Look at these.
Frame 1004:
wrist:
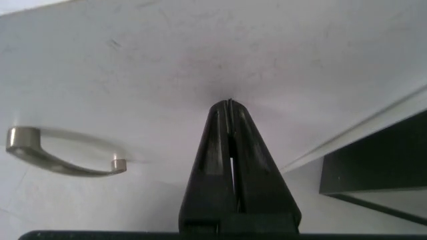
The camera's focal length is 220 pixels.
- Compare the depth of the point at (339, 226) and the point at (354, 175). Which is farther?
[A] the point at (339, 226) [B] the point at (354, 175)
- A
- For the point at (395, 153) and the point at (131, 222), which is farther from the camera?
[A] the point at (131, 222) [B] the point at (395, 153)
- A
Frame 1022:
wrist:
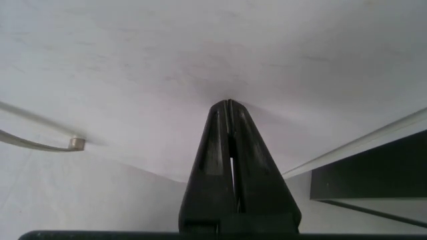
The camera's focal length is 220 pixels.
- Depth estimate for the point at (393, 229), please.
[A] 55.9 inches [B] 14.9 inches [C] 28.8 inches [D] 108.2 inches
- C
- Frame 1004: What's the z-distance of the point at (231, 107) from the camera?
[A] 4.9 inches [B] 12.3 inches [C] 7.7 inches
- A
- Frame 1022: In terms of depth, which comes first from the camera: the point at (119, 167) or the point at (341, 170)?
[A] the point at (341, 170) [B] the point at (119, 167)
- A
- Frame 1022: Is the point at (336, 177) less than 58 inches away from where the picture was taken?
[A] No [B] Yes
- B
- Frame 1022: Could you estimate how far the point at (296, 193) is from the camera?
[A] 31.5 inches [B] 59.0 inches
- A
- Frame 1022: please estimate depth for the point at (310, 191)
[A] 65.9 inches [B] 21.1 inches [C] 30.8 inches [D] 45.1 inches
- C
